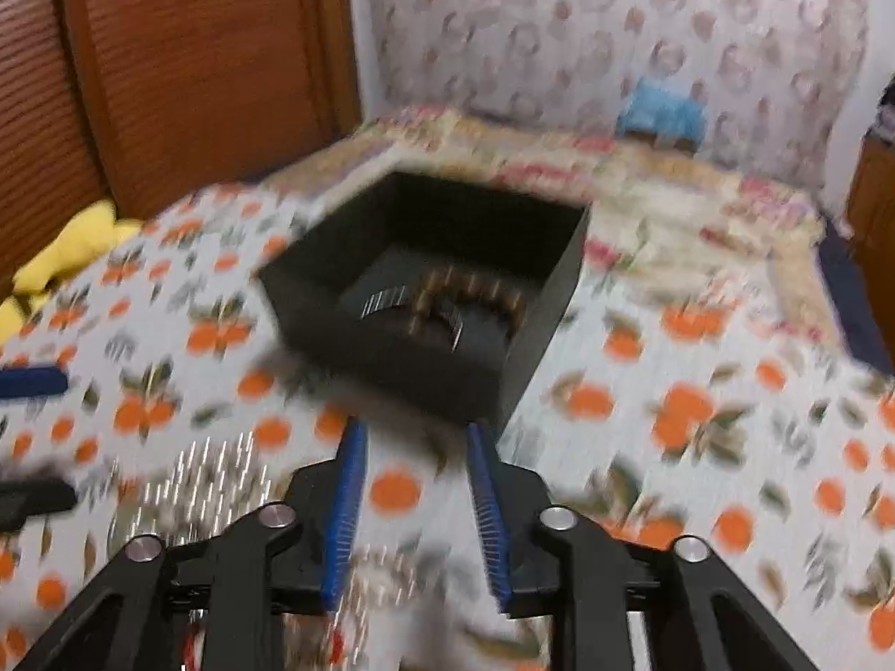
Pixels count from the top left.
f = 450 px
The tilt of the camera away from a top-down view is 45°.
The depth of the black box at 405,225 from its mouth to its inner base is 5.0 centimeters.
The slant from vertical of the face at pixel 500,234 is 12°.
